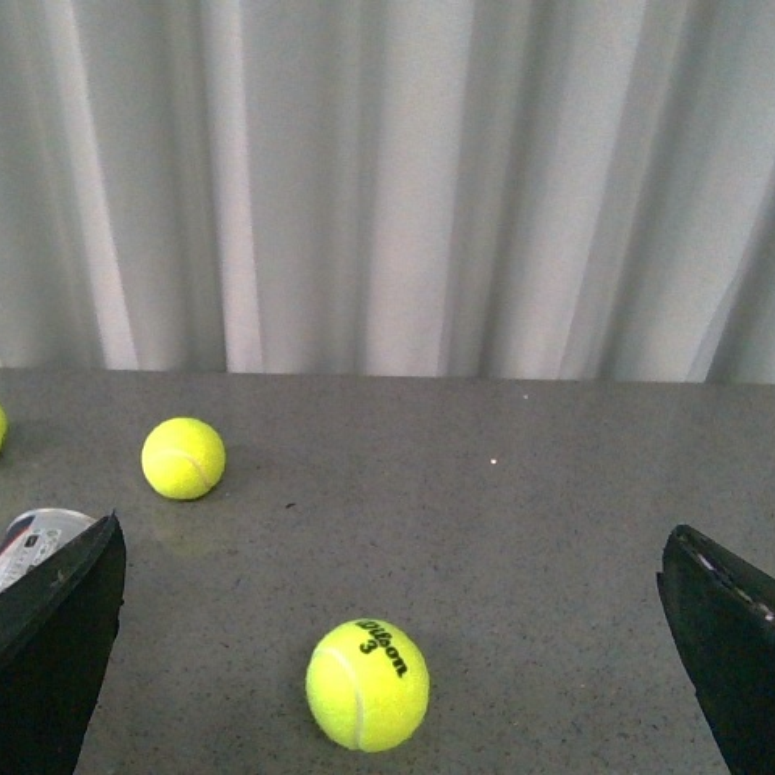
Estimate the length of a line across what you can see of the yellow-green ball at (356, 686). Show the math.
Physical size ≈ 6.4 cm
Edge pixels: (305, 686), (430, 686)
Apparent size = 430 - 305 = 125 px
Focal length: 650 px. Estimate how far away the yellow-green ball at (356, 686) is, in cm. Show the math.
Depth = focal length * physical size / apparent size = 650 * 6.4 / 125 = 33.3 cm
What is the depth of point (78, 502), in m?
0.539
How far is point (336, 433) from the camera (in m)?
0.637
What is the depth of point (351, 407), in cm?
68.1
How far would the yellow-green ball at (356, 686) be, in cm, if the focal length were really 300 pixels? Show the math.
Depth = focal length * physical size / apparent size = 300 * 6.4 / 125 = 15.4 cm
